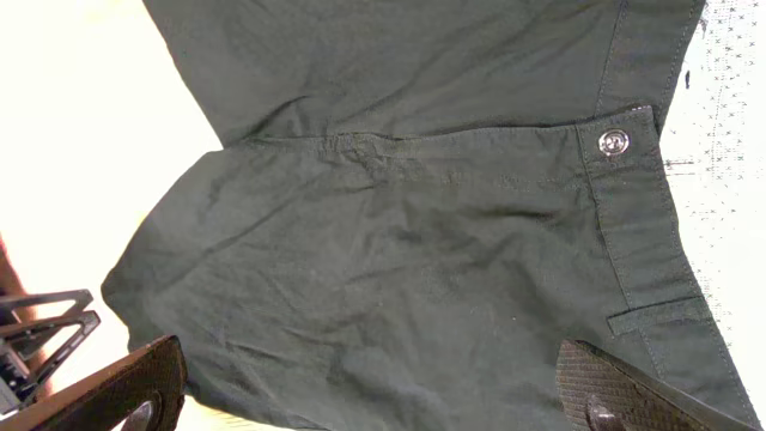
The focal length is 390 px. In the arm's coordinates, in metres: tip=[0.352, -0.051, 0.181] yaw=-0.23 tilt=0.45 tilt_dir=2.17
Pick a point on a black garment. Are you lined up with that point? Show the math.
Black garment: at (371, 269)
Where the gripper would land: (472, 231)
Error right in the image ≈ -0.078 m
Error up in the image ≈ -0.037 m
Image right, in the arm's axes = (cos(yaw), sin(yaw)) = (cos(-0.23), sin(-0.23)) = (0.974, -0.228)
Image up, in the arm's axes = (-sin(yaw), cos(yaw)) = (0.228, 0.974)
Move = error right · image right + error up · image up = -0.078 · (0.974, -0.228) + (-0.037) · (0.228, 0.974) = (-0.084, -0.018) m
Goal = tip + move = (0.352, -0.051) + (-0.084, -0.018) = (0.268, -0.069) m
Length of the move = √((-0.084)² + (-0.018)²) = 0.086 m
Lined up (within 0.02 m)? 0.086 ≥ 0.02, so no
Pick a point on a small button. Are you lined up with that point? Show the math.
Small button: at (615, 139)
Where the gripper would land: (472, 231)
Error right in the image ≈ 0.084 m
Error up in the image ≈ 0.063 m
Image right, in the arm's axes = (cos(yaw), sin(yaw)) = (cos(-0.23), sin(-0.23)) = (0.974, -0.228)
Image up, in the arm's axes = (-sin(yaw), cos(yaw)) = (0.228, 0.974)
Move = error right · image right + error up · image up = 0.084 · (0.974, -0.228) + 0.063 · (0.228, 0.974) = (0.096, 0.042) m
Goal = tip + move = (0.352, -0.051) + (0.096, 0.042) = (0.448, -0.009) m
Length of the move = √(0.096² + 0.042²) = 0.105 m
Lined up (within 0.02 m)? 0.105 ≥ 0.02, so no
